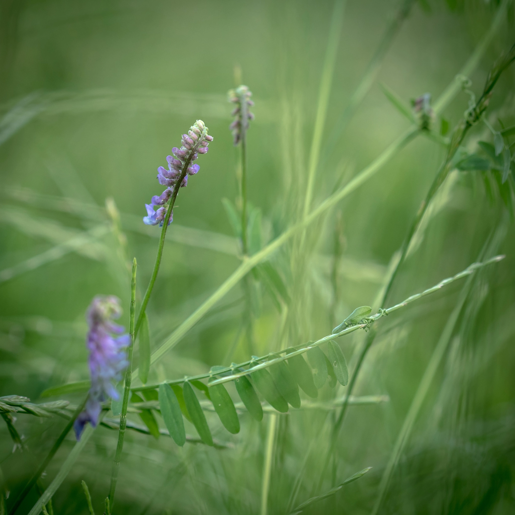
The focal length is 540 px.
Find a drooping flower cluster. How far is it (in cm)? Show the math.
Pixel: (102, 357)
Edges: (78, 439), (111, 295)
Apparent size = √((111 − 78)² + (439 − 295)²) = 148 px
Physical size ≈ 4.3 cm
Distance from the camera = focal length × physical size / apparent size = 540 × 4.3 / 148 = 15.7 cm
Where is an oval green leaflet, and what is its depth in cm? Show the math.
Pixel: (144, 350)
Edges: (143, 384), (144, 312)
Apparent size = √((144 − 143)² + (384 − 312)²) = 72 px
Physical size ≈ 2.3 cm
Distance from the camera = focal length × physical size / apparent size = 540 × 2.3 / 72 = 17.2 cm
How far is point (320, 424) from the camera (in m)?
0.22
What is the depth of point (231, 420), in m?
0.17
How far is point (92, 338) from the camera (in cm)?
15.5
